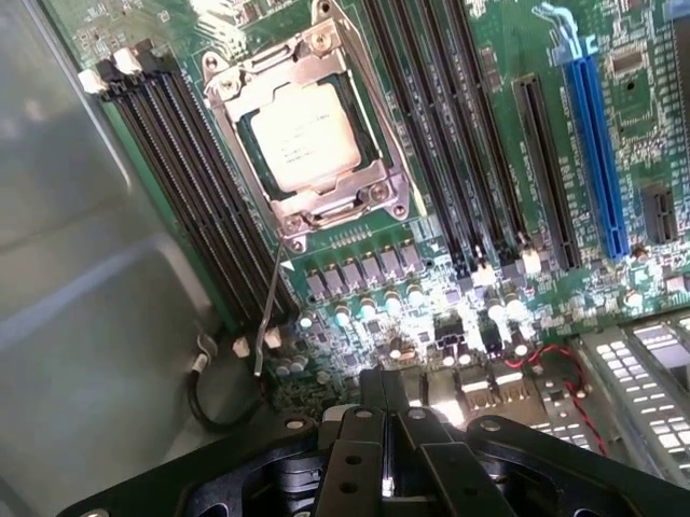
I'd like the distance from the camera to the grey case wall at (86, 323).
That's 16.9 centimetres.
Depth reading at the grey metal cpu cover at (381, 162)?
18.9 centimetres or so.
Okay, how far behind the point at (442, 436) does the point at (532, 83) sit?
The point at (532, 83) is farther by 6.9 centimetres.
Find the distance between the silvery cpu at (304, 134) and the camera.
Estimated at 19.0 centimetres.
